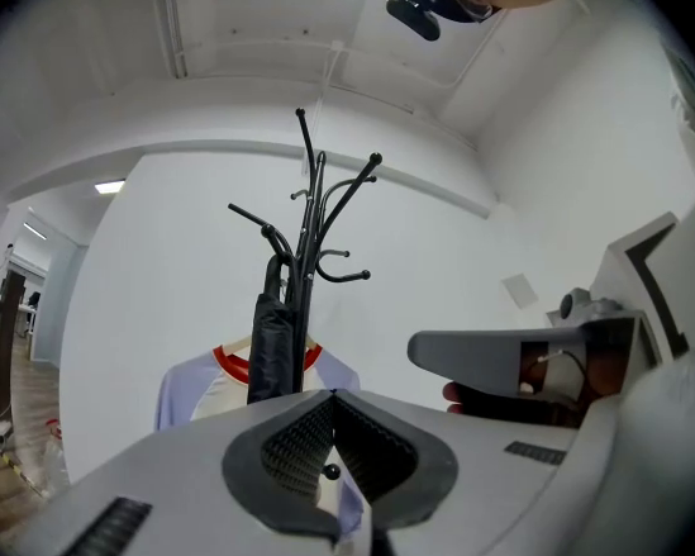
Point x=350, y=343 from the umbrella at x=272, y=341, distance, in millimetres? Looks like 448 millimetres.
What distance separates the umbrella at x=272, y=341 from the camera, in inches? Roughly 10.0 inches from the viewpoint.
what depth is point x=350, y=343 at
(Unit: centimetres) 66.2 centimetres or so.
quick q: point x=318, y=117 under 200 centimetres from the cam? yes
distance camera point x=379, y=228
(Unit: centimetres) About 90.2 centimetres.
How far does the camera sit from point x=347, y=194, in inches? Approximately 13.2 inches.
